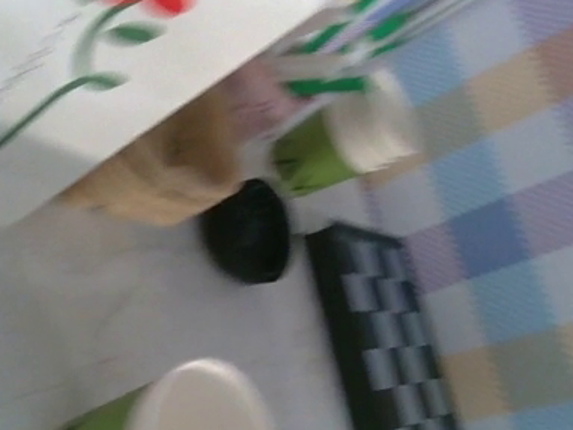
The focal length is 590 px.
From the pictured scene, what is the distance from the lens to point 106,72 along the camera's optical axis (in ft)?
0.79

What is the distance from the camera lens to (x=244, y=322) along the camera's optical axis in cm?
50.4

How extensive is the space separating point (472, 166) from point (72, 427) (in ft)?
2.19

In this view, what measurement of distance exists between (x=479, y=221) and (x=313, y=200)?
0.817ft

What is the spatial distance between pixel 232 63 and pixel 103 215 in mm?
209

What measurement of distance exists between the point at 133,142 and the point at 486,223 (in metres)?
0.59

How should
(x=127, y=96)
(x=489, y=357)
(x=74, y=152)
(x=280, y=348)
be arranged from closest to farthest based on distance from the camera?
1. (x=127, y=96)
2. (x=74, y=152)
3. (x=280, y=348)
4. (x=489, y=357)

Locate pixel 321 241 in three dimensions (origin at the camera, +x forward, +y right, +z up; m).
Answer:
(0.624, 0.035, -0.028)

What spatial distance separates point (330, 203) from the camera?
736 millimetres

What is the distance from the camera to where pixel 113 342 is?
37.9cm

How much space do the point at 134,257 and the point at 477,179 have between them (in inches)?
21.40

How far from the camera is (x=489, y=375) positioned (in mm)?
764

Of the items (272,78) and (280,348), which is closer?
(272,78)

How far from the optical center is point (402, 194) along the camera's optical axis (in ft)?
2.88

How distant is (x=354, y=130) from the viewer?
0.56 m

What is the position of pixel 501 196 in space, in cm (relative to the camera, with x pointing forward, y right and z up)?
(79.9, 27.9, 2.3)

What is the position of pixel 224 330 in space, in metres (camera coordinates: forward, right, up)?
(0.478, -0.051, -0.095)

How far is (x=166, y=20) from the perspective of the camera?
223mm

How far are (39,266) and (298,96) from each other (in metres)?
0.24

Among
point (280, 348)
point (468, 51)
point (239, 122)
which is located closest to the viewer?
point (239, 122)

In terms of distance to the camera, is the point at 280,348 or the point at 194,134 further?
the point at 280,348

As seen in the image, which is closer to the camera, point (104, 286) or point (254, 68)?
point (104, 286)

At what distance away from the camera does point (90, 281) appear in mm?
384
